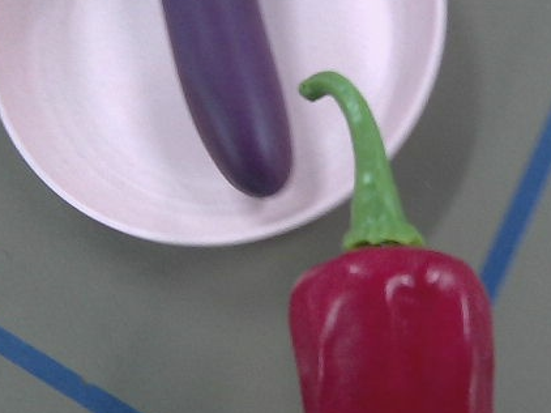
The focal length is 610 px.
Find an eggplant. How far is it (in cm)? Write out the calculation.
Position in the image: (226, 69)
Opposite edges: (172, 49), (264, 27)
Span in pixels = √((264 − 172)² + (49 − 27)²) = 95 px
Physical span ≈ 3.9 cm
Distance = focal length × physical span ÷ span in pixels = 610 × 3.9 ÷ 95 = 25.0 cm
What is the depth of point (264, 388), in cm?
25.5
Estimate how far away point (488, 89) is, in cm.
27.1
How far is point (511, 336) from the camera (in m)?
0.253
